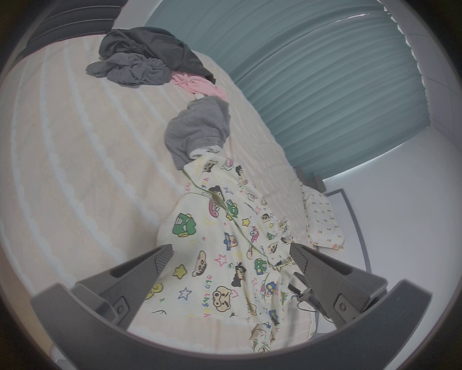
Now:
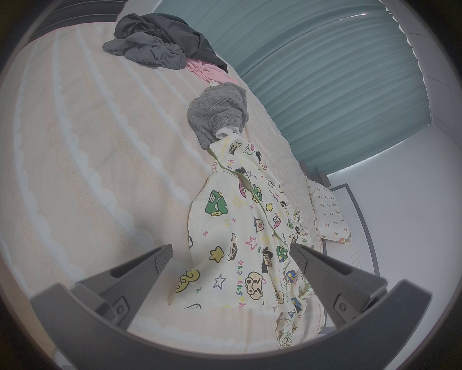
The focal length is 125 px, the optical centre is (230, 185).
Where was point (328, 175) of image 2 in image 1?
[323, 180]
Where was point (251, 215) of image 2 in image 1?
[222, 233]
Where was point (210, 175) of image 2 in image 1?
[181, 198]
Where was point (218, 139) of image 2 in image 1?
[192, 159]
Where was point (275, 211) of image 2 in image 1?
[254, 225]
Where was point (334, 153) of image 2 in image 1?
[330, 158]
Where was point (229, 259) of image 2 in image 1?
[194, 275]
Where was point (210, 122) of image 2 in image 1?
[184, 143]
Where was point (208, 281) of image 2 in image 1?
[171, 294]
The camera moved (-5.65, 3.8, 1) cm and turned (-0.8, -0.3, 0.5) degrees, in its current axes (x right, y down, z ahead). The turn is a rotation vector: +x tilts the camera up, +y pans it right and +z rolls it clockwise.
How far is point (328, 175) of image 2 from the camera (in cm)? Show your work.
Match in image 1: (323, 180)
Lens distortion: too large to triangulate
Depth by eye ≈ 152.0 cm
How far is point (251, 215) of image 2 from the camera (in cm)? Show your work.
Match in image 1: (222, 233)
Lens distortion: small
Without the rotation = (222, 233) rotated by (0.8, 0.3, -0.5) degrees = (223, 231)
Shift in x = 223 - 251 = -28 px
Pixels from centre = 223 - 230 = -7 px
Depth = (focal length * move right - pixels from centre * move ahead) / shift = (125 * (-5.65) - (-7) * 1) / (-28) = (-706.25 - (-7)) / (-28) = -699.25 / (-28) = 25.0 cm
